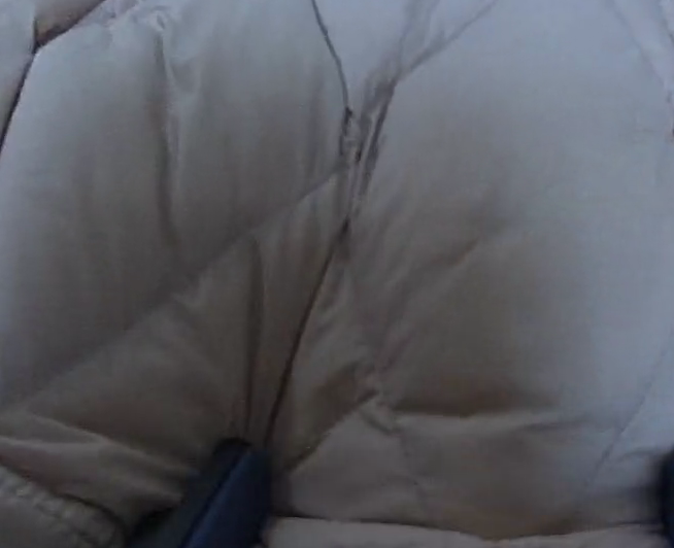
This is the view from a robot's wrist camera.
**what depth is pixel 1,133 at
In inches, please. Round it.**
4 in.

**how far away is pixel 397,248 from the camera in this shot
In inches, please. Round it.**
5 in.

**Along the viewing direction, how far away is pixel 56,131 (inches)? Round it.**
4 in.

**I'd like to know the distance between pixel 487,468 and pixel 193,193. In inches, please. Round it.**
3 in.

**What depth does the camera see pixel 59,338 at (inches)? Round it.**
4 in.

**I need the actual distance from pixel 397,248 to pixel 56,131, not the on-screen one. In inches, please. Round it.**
3 in.

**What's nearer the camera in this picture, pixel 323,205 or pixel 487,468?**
Pixel 487,468.

